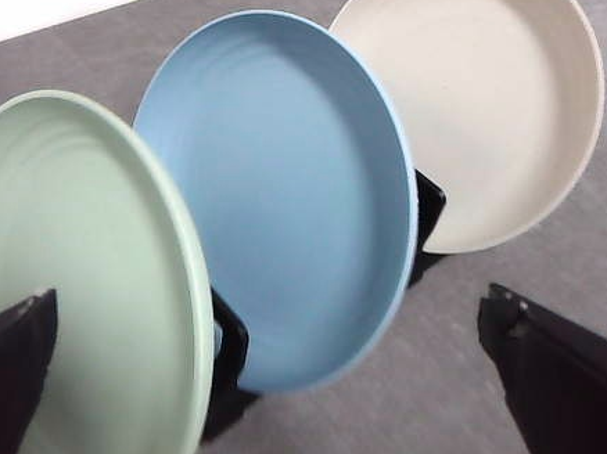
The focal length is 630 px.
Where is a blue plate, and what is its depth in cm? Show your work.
Pixel: (272, 128)
Opposite edges: (224, 18), (361, 356)
Span in pixels = √((361 - 224)² + (356 - 18)²) = 365 px
True span ≈ 19.9 cm
Depth = focal length · true span / span in pixels = 630 · 19.9 / 365 = 34.3 cm
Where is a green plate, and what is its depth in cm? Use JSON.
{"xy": [60, 201], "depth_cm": 28.6}
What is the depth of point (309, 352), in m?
0.33
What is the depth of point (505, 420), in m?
0.38
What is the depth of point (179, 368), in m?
0.23
